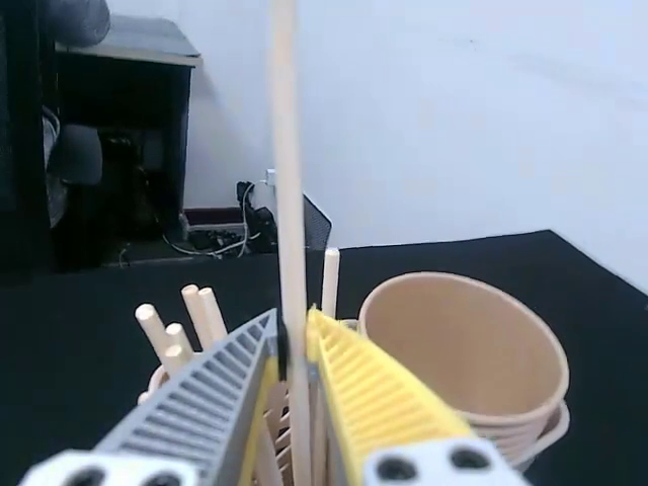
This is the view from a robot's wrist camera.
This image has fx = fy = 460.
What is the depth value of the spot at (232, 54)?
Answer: ~1358 millimetres.
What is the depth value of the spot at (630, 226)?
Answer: ~579 millimetres.
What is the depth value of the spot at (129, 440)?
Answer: ~80 millimetres.
